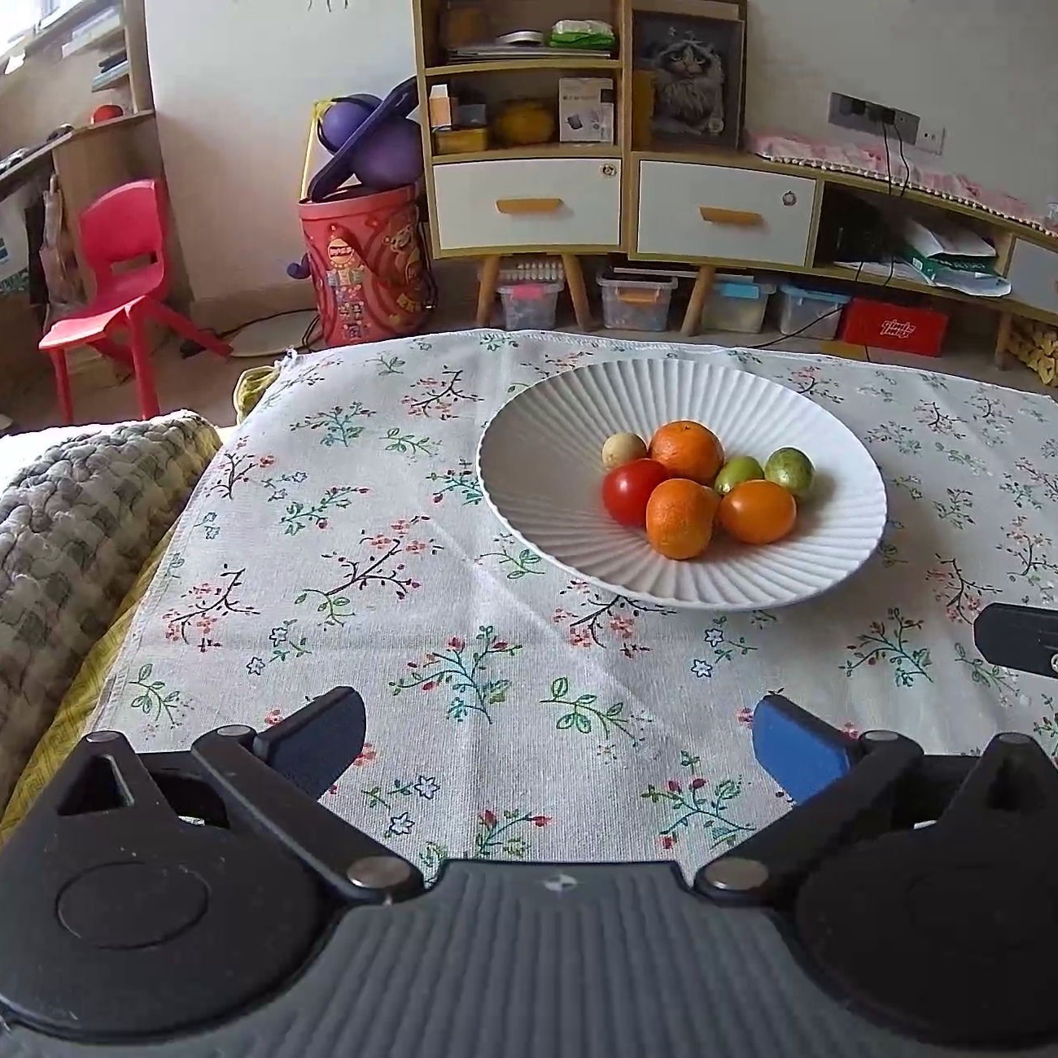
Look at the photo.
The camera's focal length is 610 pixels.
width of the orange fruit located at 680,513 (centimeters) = 3.1
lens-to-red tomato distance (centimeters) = 29.3
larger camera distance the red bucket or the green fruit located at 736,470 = red bucket
